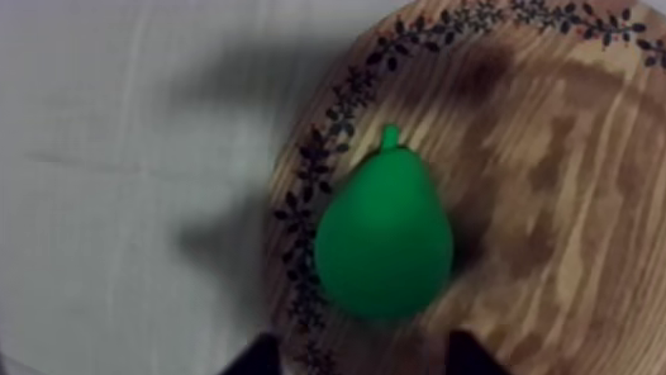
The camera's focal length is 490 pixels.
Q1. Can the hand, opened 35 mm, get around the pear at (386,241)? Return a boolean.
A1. False

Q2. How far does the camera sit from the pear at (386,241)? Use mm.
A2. Around 207 mm.

